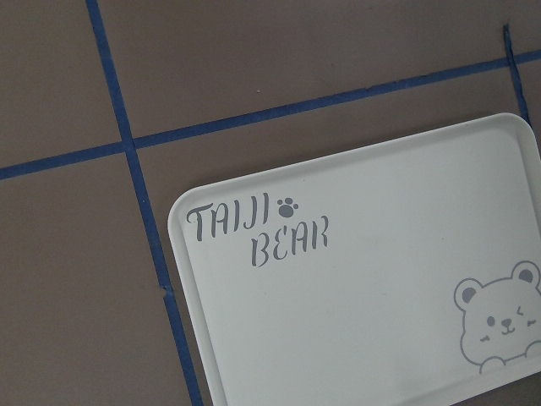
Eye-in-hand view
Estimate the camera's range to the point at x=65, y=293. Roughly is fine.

34 cm.

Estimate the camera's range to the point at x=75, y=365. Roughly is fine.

34 cm.

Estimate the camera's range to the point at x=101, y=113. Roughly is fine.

35 cm.

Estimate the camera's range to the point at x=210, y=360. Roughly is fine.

36 cm.

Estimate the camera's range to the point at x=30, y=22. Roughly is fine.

34 cm.

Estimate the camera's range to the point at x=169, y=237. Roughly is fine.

35 cm.

